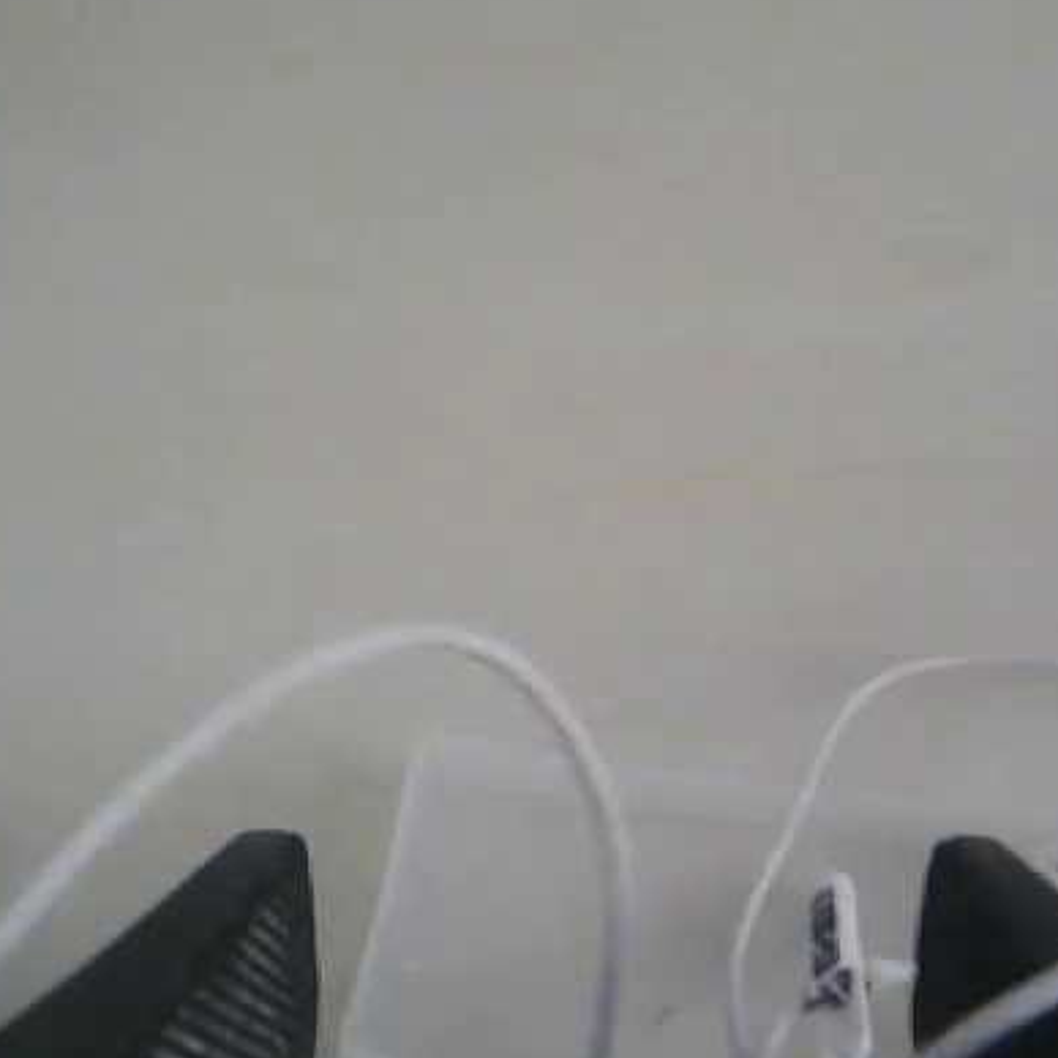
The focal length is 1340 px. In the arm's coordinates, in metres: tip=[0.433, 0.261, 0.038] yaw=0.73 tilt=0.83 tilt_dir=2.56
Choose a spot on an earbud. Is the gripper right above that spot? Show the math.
Earbud: pixel (833, 972)
Spot straight below the gripper: (737, 1010)
Gap right in the image ~ 0.012 m
Gap up in the image ~ 0.005 m
Image right, in the arm's axes = (cos(yaw), sin(yaw)) = (cos(0.73), sin(0.73)) = (0.745, 0.667)
Image up, in the arm's axes = (-sin(yaw), cos(yaw)) = (-0.667, 0.745)
Move = gap right * image right + gap up * image up = 0.012 * (0.745, 0.667) + 0.005 * (-0.667, 0.745) = (0.006, 0.012) m
Target = tip + move = (0.433, 0.261) + (0.006, 0.012) = (0.439, 0.273) m
Distance to move = sqrt(0.006**2 + 0.012**2) = 0.013 m
Lined up (within 0.02 m)? 0.013 < 0.02, so yes
